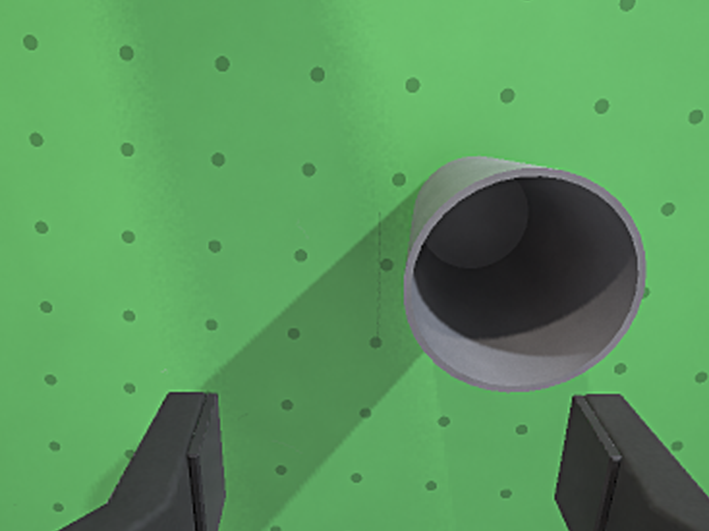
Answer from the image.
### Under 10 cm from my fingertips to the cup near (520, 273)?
No.

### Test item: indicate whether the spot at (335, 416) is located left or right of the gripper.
Left.

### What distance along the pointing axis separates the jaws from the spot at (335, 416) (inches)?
9.0 in.

